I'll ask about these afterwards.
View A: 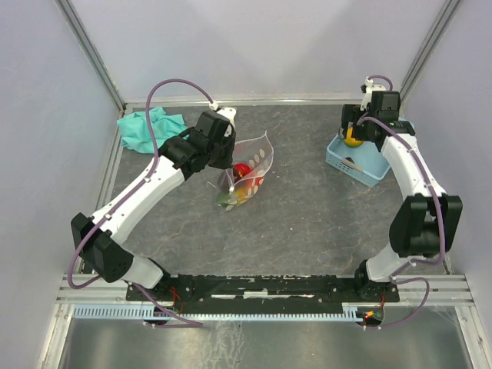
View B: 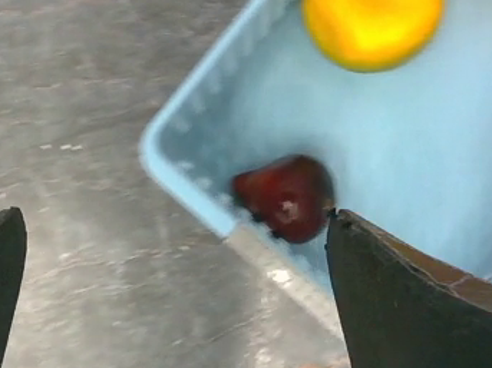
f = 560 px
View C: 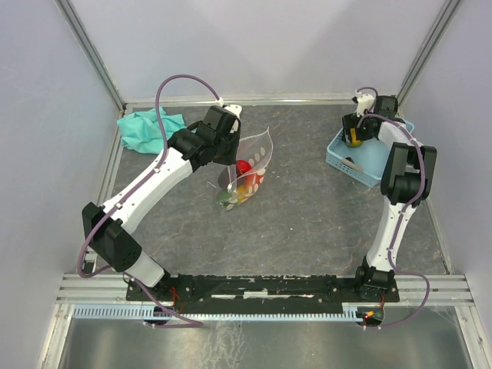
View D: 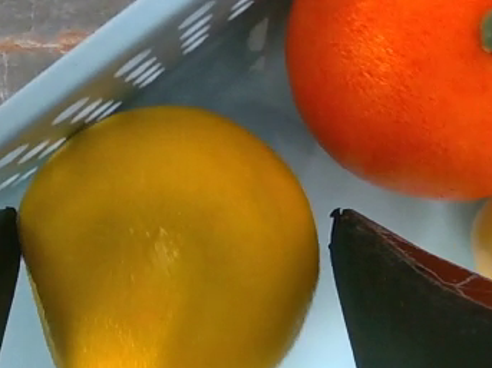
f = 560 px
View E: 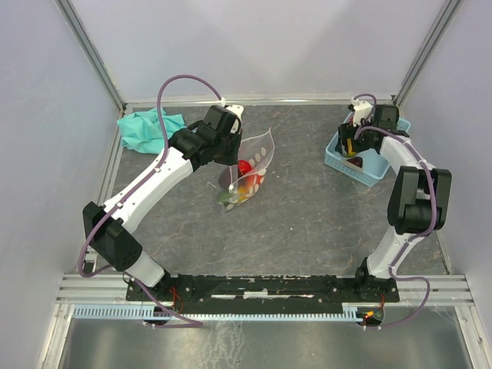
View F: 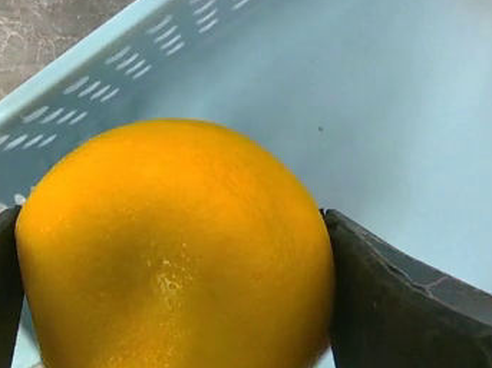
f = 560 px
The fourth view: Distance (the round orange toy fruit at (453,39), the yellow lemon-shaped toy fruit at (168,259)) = 7.6 centimetres
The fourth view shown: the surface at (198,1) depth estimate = 9.5 centimetres
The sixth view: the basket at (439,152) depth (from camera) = 23.6 centimetres
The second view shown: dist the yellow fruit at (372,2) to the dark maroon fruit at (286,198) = 11.5 centimetres
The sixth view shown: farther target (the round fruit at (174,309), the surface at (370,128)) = the surface at (370,128)
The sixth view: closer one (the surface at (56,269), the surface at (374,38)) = the surface at (56,269)
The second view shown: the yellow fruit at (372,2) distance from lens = 30.1 centimetres
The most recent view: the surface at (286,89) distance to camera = 22.8 centimetres
